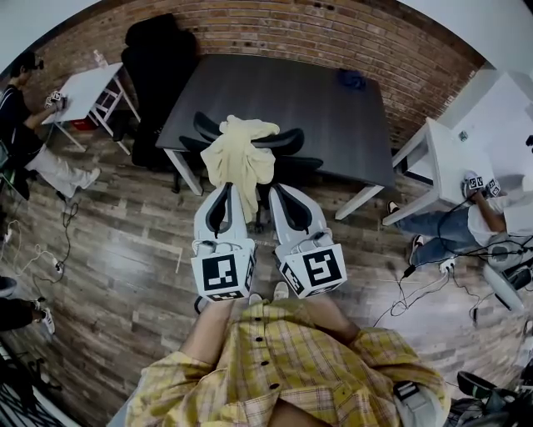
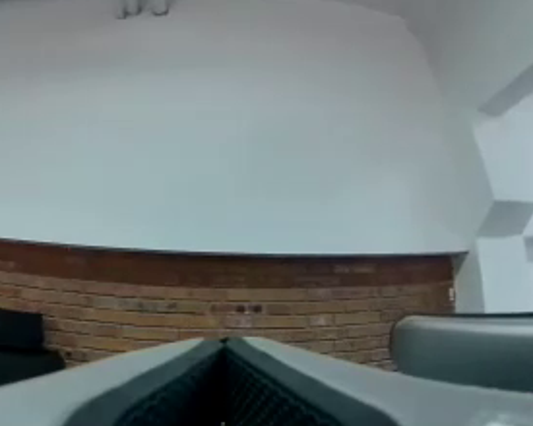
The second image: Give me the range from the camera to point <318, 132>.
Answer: roughly 1.41 m
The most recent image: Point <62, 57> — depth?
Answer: roughly 1.25 m
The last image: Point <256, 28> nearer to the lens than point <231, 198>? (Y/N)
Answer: N
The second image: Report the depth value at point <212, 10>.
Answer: roughly 1.53 m
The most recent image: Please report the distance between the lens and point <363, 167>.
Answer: roughly 1.41 m
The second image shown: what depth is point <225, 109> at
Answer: roughly 1.35 m
